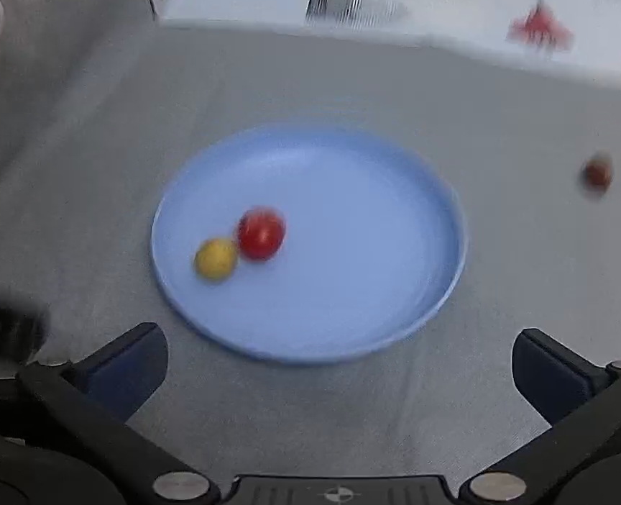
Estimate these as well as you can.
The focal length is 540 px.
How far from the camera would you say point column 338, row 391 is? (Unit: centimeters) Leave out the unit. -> 28.7
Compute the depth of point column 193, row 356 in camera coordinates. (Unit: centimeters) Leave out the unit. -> 29.9
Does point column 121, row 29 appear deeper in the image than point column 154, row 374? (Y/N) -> Y
